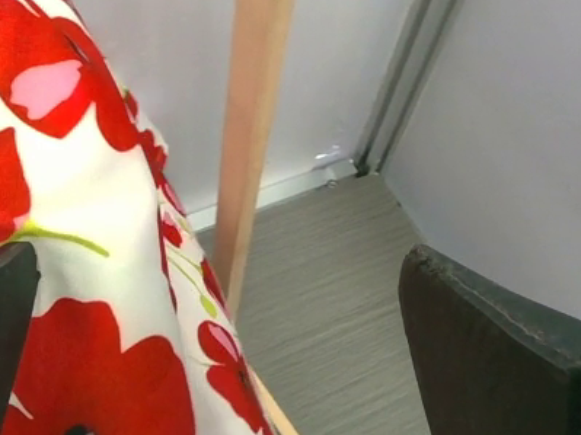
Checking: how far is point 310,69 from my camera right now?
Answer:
58.1 cm.
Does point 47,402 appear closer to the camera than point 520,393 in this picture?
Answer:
No.
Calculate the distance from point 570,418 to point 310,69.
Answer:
52.5 cm.
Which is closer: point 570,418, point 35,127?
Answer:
Point 570,418.
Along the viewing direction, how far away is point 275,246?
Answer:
66.2 cm.
